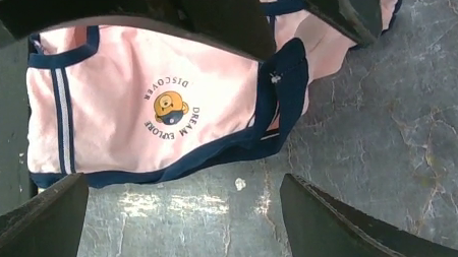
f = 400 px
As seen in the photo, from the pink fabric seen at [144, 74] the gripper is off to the right.
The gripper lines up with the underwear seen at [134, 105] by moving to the left.
